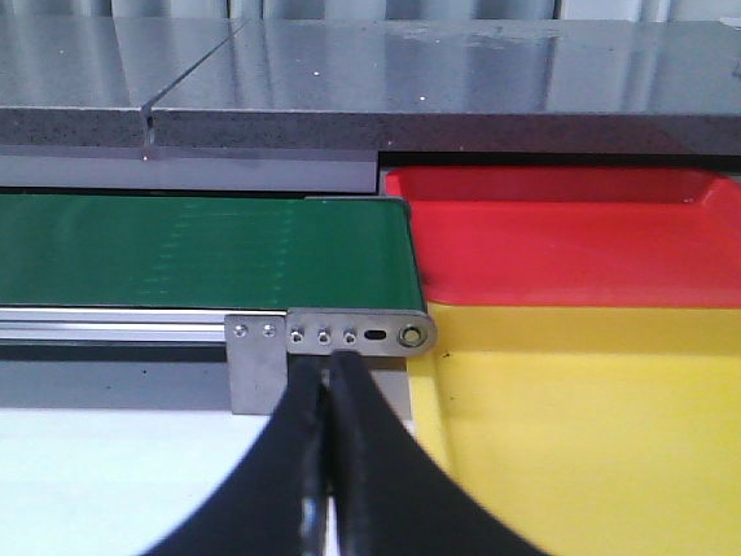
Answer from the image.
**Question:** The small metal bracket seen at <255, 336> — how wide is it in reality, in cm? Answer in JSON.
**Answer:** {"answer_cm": 3.2}

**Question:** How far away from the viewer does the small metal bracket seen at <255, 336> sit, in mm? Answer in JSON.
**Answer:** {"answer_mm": 346}

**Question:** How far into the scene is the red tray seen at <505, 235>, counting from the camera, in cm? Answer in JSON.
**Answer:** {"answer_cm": 56.6}

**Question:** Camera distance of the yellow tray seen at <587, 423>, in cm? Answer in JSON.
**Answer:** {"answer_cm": 35.9}

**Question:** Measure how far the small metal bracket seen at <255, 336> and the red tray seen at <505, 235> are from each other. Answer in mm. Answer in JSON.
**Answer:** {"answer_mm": 301}

